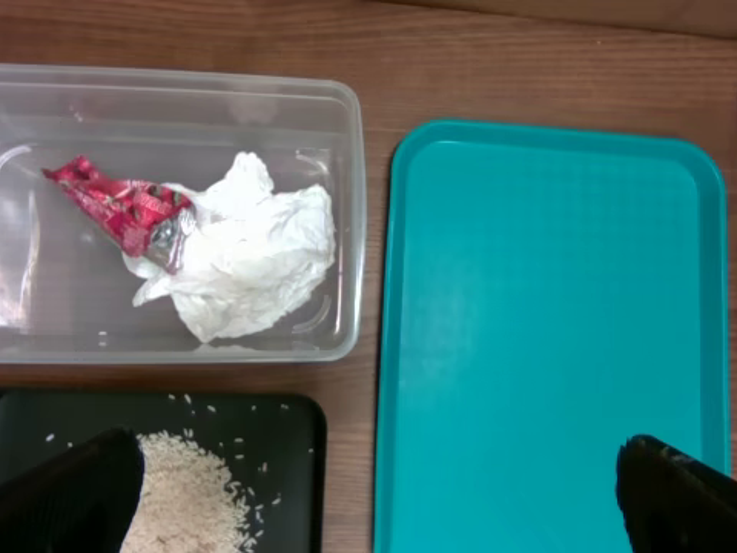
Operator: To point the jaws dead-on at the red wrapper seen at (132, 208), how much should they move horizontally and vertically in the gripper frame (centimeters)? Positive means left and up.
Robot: [+18.2, -4.1]
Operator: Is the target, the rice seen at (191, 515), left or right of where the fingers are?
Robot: left
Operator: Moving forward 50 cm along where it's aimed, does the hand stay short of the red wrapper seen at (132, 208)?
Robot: no
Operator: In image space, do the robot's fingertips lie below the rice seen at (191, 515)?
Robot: no
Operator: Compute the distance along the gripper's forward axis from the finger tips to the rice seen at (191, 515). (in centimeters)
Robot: 19.5
